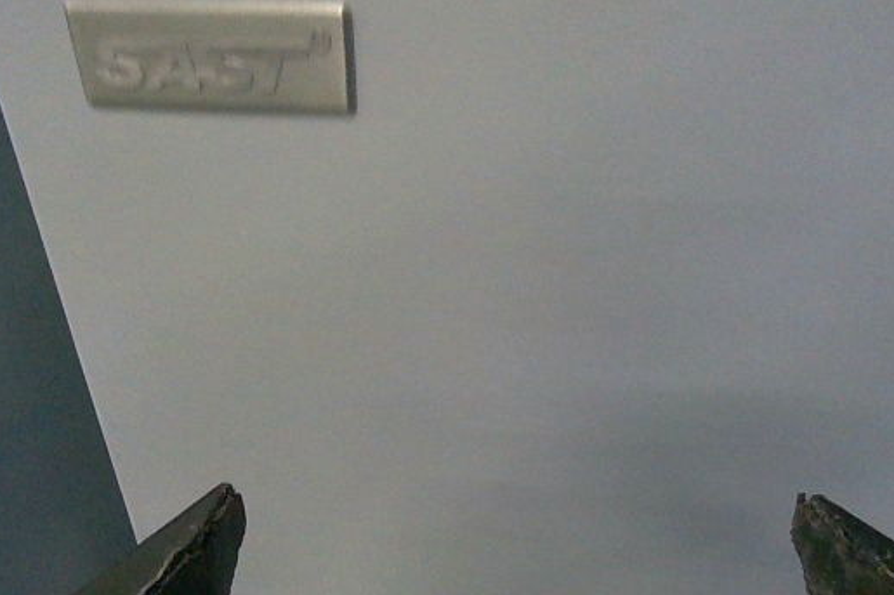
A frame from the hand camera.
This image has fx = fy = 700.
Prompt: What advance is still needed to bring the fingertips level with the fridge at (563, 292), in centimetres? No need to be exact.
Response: 12 centimetres from the fingertips.

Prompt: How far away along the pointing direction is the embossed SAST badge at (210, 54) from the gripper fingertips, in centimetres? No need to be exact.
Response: About 13 centimetres, forward only.

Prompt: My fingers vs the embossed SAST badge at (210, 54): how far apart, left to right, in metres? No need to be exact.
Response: 0.08 metres left or so.

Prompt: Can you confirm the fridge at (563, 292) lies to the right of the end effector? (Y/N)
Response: Y

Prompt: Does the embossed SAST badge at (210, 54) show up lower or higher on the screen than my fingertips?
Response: The embossed SAST badge at (210, 54) is higher in the image.

